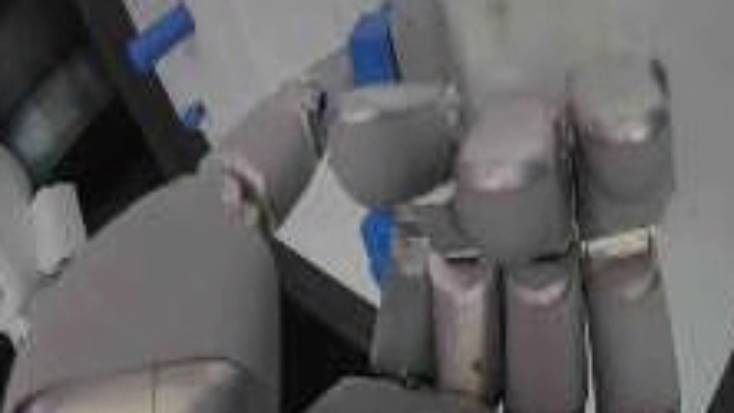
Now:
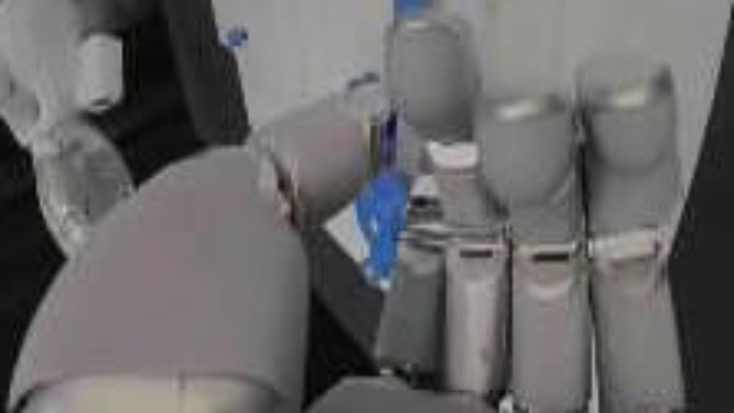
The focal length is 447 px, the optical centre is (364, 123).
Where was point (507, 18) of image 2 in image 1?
[521, 19]
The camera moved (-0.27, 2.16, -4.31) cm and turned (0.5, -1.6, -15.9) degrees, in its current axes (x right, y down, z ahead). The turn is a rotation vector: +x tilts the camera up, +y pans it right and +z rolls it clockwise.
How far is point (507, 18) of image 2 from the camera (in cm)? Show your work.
In image 1: (521, 19)
Lens distortion: too large to triangulate
Depth by eye ≈ 15.2 cm
